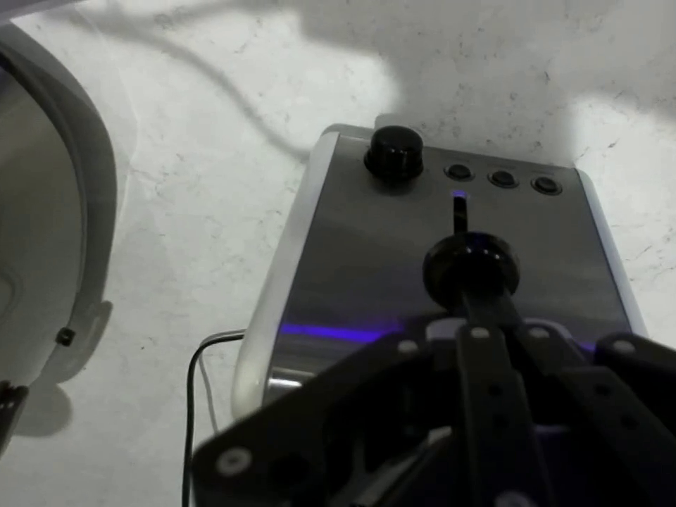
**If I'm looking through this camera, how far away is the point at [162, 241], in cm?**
38.9 centimetres.

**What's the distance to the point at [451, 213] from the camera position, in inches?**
9.1 inches.

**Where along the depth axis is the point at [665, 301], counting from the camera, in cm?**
35.2 centimetres.

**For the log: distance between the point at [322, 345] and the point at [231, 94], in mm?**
183 millimetres.

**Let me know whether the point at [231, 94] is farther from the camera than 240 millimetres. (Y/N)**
Y.

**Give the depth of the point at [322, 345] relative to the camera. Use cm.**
17.6 centimetres.

